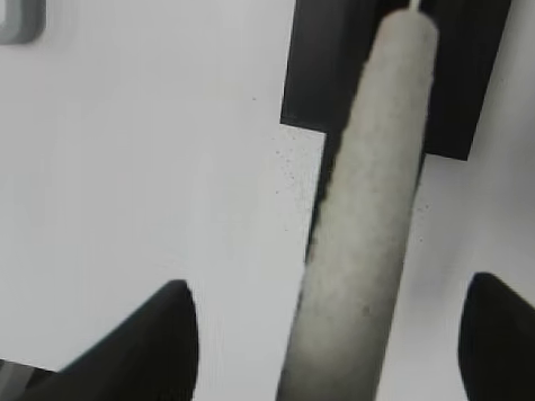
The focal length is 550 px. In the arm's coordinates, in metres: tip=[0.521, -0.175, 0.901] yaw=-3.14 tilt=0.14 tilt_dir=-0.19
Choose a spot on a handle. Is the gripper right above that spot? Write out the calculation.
Handle: at (367, 215)
Going straight down, the gripper lands at: (330, 321)
Gap right in the image ~ 0.008 m
Gap up in the image ~ 0.034 m
Image right, in the arm's axes = (cos(yaw), sin(yaw)) = (cos(-3.14), sin(-3.14)) = (-1.000, -0.002)
Image up, in the arm's axes = (-sin(yaw), cos(yaw)) = (0.002, -1.000)
Move = gap right * image right + gap up * image up = 0.008 * (-1.000, -0.002) + 0.034 * (0.002, -1.000) = (-0.008, -0.034) m
Goal = tip + move = (0.521, -0.175) + (-0.008, -0.034) = (0.513, -0.209) m
Length of the move = sqrt((-0.008)**2 + (-0.034)**2) = 0.035 m
Lined up (within 0.02 m)? 0.035 >= 0.02, so no
